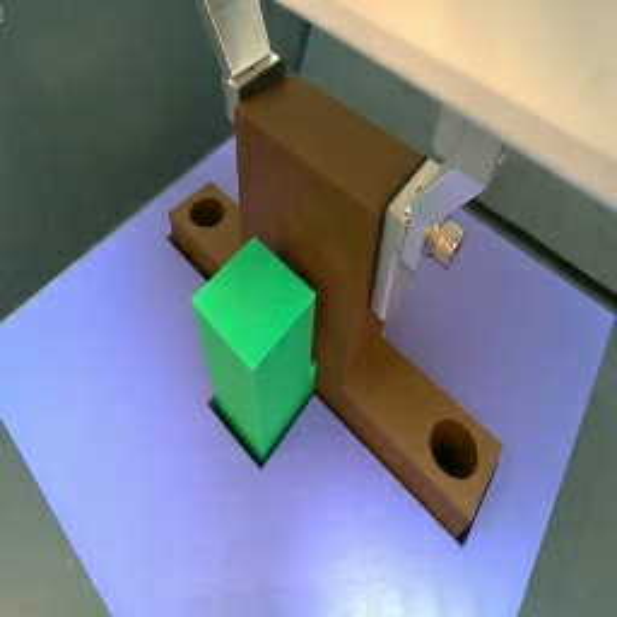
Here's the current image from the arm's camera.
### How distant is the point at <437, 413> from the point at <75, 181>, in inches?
approximately 9.9 in

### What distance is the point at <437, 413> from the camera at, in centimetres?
approximately 15.3 cm

